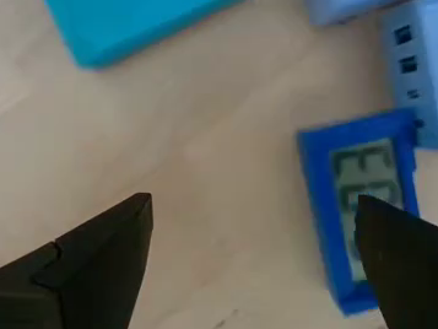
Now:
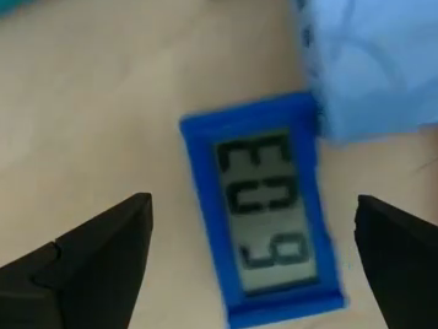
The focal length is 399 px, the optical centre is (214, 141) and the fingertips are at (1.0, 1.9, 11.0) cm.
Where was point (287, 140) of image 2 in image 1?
[389, 150]
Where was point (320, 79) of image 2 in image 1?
[427, 97]
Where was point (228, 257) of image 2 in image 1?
[341, 249]
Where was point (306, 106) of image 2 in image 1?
[406, 121]
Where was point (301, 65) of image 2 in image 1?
[393, 90]
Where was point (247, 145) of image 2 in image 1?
[355, 154]
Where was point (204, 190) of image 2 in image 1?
[320, 192]
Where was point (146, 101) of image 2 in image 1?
[263, 119]
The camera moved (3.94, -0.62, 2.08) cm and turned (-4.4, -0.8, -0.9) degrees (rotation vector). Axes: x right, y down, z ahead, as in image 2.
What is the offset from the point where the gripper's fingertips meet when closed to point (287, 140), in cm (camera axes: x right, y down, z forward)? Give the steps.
In image 1: (389, 150)
Lens distortion: small
Without the rotation = (389, 150) rotated by (4.4, 0.8, 0.9) degrees = (396, 122)
Disparity in x = 396 − 287 = 109 px
Pixels from centre = 396 − 214 = 182 px
Depth = (focal length × move right − pixels from centre × move ahead) / disparity = (399 × 3.94 − 182 × 2.08) / 109 = (1572.06 − 378.56) / 109 = 1193.5 / 109 = 10.9 cm
Right of the camera = (x − centre x) × depth / focal length = (287 − 214) × 10.9 / 399 = 2.0 cm
Down from the camera = (y − centre y) × depth / focal length = (140 − 141) × 10.9 / 399 = 0.0 cm
From the fingertips = (right, down, depth) − fingertips = (2.0, 0.0, 10.9) − (1.0, 1.9, 11.0) = (1.0, -1.9, -0.1) cm
Would the fingertips close on that exact spot? no
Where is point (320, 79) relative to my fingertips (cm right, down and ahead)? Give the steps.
In image 1: (427, 97)
Lens distortion: small
Without the rotation = (427, 97) rotated by (4.4, 0.8, 0.9) degrees = (438, 69)
Disparity in x = 438 − 320 = 118 px
Pixels from centre = 438 − 214 = 224 px
Depth = (focal length × move right − pixels from centre × move ahead) / disparity = (399 × 3.94 − 224 × 2.08) / 118 = (1572.06 − 465.92) / 118 = 1106.14 / 118 = 9.4 cm
Right of the camera = (x − centre x) × depth / focal length = (320 − 214) × 9.4 / 399 = 2.5 cm
Down from the camera = (y − centre y) × depth / focal length = (79 − 141) × 9.4 / 399 = -1.5 cm
From the fingertips = (right, down, depth) − fingertips = (2.5, -1.5, 9.4) − (1.0, 1.9, 11.0) = (1.5, -3.4, -1.6) cm
Would the fingertips close on that exact spot? no
